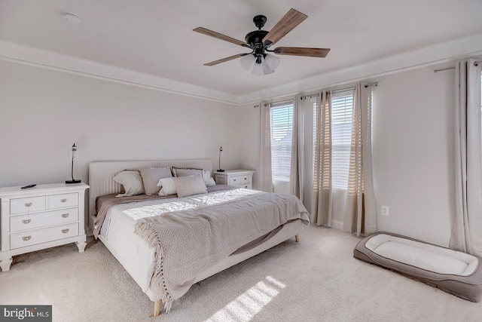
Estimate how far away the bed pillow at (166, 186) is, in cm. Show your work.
Edge pixels: (157, 185), (175, 185)
Real size across the line of sight ≈ 25.1 cm
Size in the image = 175 − 157 = 18 px
Focal length ≈ 220 px
Depth = focal length × real size / size in the image = 220 × 25.1 / 18 = 306.8 cm
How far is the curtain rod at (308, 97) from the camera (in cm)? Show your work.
Edge pixels: (300, 98), (318, 95)
Real size across the line of sight ≈ 32.8 cm
Size in the image = √((318 − 300)² + (98 − 95)²) = 18 px
Depth = focal length × real size / size in the image = 220 × 32.8 / 18 = 400.9 cm
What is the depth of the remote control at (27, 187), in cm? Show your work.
Edge pixels: (20, 188), (36, 185)
Real size across the line of sight ≈ 18.5 cm
Size in the image = √((36 − 20)² + (188 − 185)²) = 16 px
Depth = focal length × real size / size in the image = 220 × 18.5 / 16 = 254.4 cm
